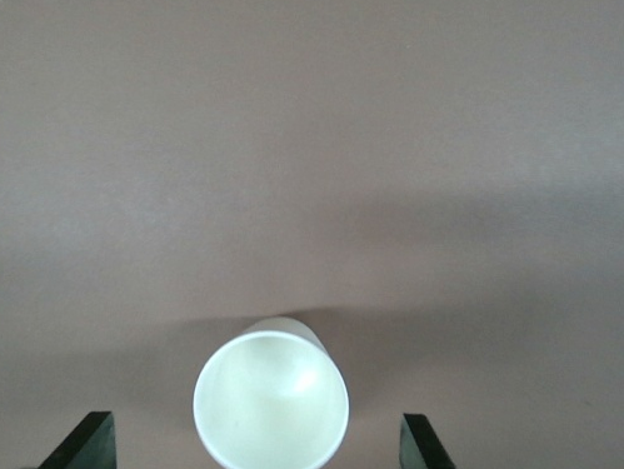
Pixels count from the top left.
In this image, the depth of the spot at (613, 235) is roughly 32 cm.
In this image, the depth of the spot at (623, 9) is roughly 32 cm.
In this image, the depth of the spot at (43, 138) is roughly 31 cm.
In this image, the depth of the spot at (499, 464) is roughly 33 cm.
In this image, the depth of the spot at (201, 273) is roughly 31 cm.
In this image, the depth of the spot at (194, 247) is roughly 31 cm.
